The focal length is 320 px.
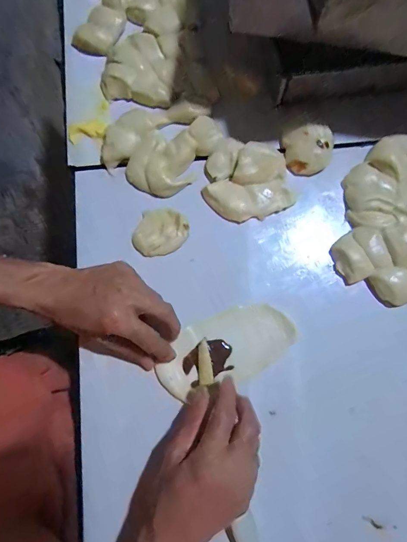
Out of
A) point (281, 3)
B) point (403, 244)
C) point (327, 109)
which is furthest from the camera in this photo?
point (327, 109)

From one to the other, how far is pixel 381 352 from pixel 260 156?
0.901 feet

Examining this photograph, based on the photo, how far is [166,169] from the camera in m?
0.374

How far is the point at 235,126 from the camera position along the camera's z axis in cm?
39.7

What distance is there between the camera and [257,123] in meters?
0.393

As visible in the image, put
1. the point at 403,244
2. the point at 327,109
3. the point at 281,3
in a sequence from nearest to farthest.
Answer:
the point at 281,3, the point at 403,244, the point at 327,109

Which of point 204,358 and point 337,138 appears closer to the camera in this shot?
point 204,358

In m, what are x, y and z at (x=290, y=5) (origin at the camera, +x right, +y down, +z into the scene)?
(0.081, -0.246, 0.294)

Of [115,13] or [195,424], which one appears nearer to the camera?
[195,424]

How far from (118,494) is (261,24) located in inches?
20.96

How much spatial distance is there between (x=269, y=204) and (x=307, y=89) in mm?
139

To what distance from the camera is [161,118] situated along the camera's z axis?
1.309 feet

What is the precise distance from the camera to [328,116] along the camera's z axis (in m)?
0.401

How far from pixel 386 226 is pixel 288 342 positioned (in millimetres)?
171

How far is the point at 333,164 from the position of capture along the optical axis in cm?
39.1

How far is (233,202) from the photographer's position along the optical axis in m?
0.376

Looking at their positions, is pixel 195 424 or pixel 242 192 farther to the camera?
pixel 242 192

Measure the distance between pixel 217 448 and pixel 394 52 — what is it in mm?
430

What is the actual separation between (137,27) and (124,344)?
40.2cm

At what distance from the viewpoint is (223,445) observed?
0.909 ft

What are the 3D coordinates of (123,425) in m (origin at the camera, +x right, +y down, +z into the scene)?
(-0.102, 0.197, 0.422)

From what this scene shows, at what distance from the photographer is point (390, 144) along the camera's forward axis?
0.386 m

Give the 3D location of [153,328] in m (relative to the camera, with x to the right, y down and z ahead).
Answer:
(-0.049, 0.056, 0.318)
